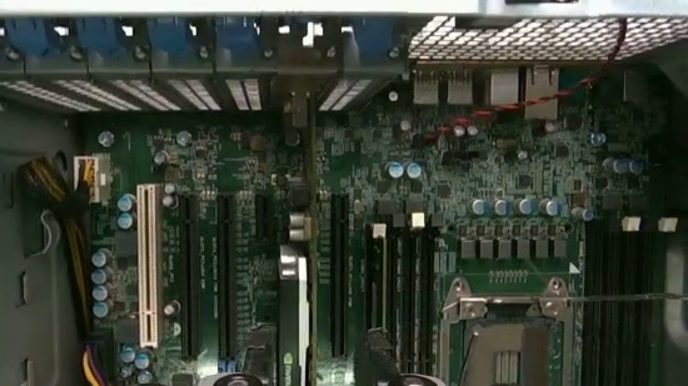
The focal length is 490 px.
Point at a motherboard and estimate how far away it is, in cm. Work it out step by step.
Position in the image: (258, 239)
Edges: (93, 311), (652, 241)
Size in pixels = √((652 - 93)² + (311 - 241)²) = 563 px
Physical size ≈ 31.2 cm
Depth = focal length × physical size / size in pixels = 490 × 31.2 / 563 = 27.2 cm
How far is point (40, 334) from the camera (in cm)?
22.6
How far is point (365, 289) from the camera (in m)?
0.27
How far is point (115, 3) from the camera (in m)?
0.12
